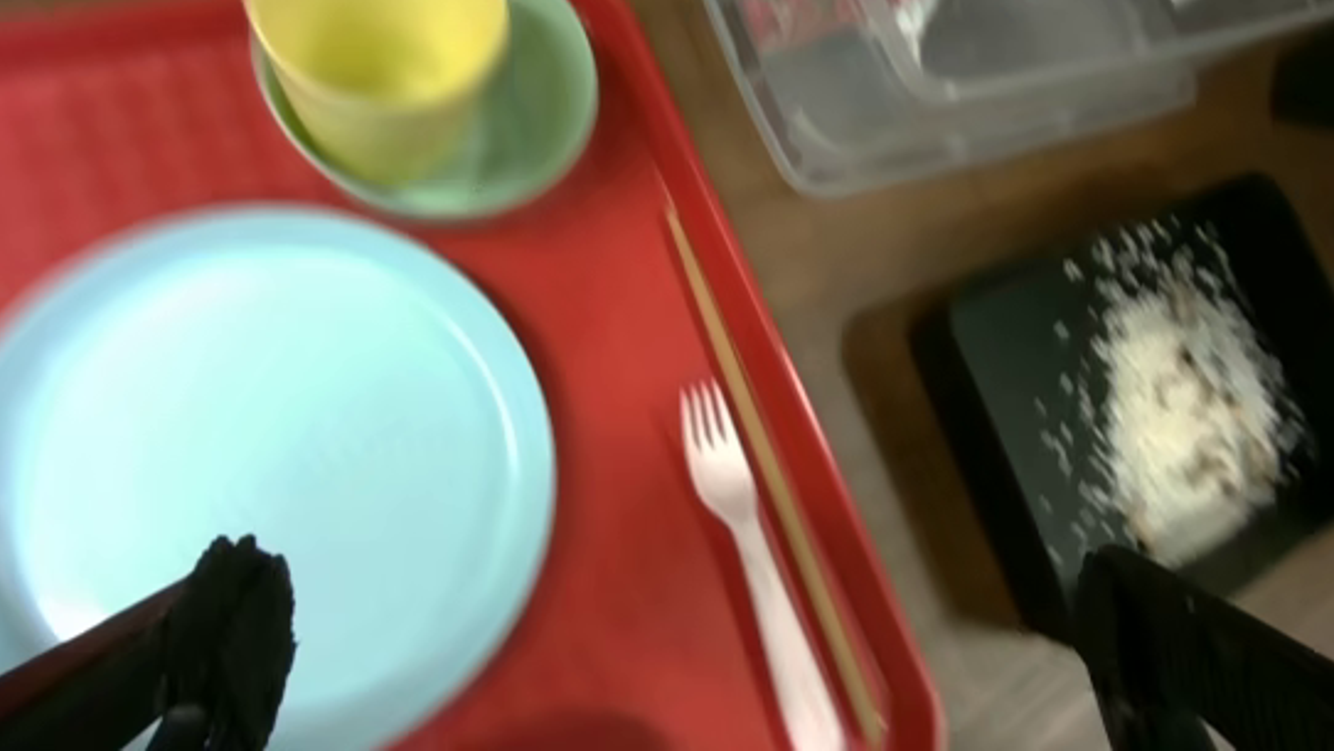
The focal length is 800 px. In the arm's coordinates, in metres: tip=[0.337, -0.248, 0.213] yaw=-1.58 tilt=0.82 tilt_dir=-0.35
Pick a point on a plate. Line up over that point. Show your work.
Plate: at (242, 456)
Where the gripper would land: (484, 568)
Offset right in the image ≈ -0.084 m
Offset up in the image ≈ 0.036 m
Image right, in the arm's axes = (cos(yaw), sin(yaw)) = (cos(-1.58), sin(-1.58)) = (-0.009, -1.000)
Image up, in the arm's axes = (-sin(yaw), cos(yaw)) = (1.000, -0.009)
Move = offset right · image right + offset up · image up = -0.084 · (-0.009, -1.000) + 0.036 · (1.000, -0.009) = (0.037, 0.084) m
Goal = tip + move = (0.337, -0.248) + (0.037, 0.084) = (0.374, -0.164) m
Length of the move = √(0.037² + 0.084²) = 0.092 m
Already lined up (within 0.02 m)? 0.092 ≥ 0.02, so no
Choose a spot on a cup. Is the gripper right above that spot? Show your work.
Cup: at (377, 1)
Where the gripper would land: (484, 568)
Offset right in the image ≈ -0.057 m
Offset up in the image ≈ 0.187 m
Image right, in the arm's axes = (cos(yaw), sin(yaw)) = (cos(-1.58), sin(-1.58)) = (-0.009, -1.000)
Image up, in the arm's axes = (-sin(yaw), cos(yaw)) = (1.000, -0.009)
Move = offset right · image right + offset up · image up = -0.057 · (-0.009, -1.000) + 0.187 · (1.000, -0.009) = (0.188, 0.055) m
Goal = tip + move = (0.337, -0.248) + (0.188, 0.055) = (0.525, -0.193) m
Length of the move = √(0.188² + 0.055²) = 0.196 m
Lined up (within 0.02 m)? 0.196 ≥ 0.02, so no
